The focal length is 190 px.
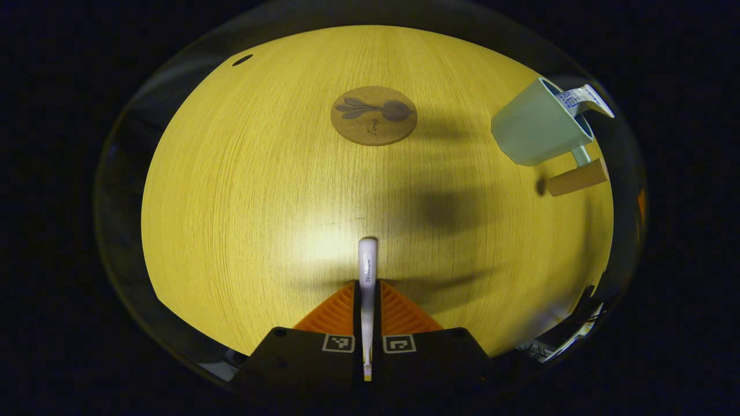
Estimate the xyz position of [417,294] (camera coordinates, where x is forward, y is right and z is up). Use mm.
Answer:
(131, 37, -74)

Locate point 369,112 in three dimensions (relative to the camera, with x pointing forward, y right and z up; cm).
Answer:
(13.9, -0.1, 9.9)

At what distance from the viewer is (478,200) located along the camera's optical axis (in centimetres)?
13.8

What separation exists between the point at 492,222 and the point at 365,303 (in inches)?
5.12

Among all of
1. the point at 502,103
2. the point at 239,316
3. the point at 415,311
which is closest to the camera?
the point at 415,311

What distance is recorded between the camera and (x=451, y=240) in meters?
0.135

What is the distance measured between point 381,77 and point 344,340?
0.801 ft

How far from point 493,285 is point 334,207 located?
0.535 ft

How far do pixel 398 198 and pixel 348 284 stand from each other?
0.082 m

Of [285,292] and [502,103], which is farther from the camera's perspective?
[502,103]

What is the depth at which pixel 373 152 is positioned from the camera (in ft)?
0.451

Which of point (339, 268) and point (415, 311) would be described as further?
point (339, 268)

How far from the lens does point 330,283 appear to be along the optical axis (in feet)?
0.420

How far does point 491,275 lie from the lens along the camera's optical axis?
13.3 cm

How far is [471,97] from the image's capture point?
0.149 m

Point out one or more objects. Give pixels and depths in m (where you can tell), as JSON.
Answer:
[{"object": "toothpaste", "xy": [581, 98]}, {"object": "pale green cup", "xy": [535, 129]}, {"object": "slim white toothbrush", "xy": [367, 272], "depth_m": 0.127}, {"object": "round cork coaster", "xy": [373, 116], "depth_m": 0.139}, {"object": "wooden desktop", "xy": [243, 190], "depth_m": 0.129}]

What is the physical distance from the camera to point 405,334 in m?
0.073

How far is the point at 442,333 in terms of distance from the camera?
6.4cm
